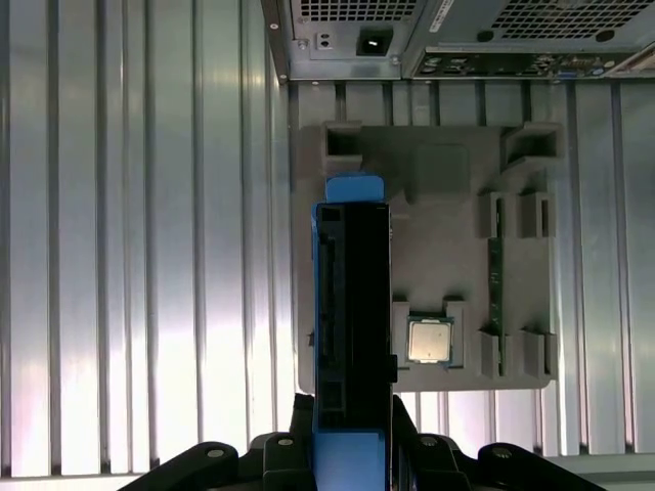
Check which of point [336, 221] and point [294, 96] is farther from the camera. Tell me briefly.
Answer: Point [294, 96].
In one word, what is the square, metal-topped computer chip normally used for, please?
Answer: Computing
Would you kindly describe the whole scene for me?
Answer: A black and blue object is held upright in the middle of the view by a dark gripper, above a ridged metallic surface. Behind it, a grey moulded tray holds a processor chip and a thin memory stick. Part of a metal computer chassis with ventilation grilles is visible at the top.
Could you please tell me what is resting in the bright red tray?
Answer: The tray is grey, not red.
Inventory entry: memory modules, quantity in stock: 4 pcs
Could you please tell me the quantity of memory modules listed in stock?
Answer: The inventory lists 4 pcs of memory modules in stock.
Measured from the camera, is the point at [353, 306] farther than point [498, 401]?
Answer: No.
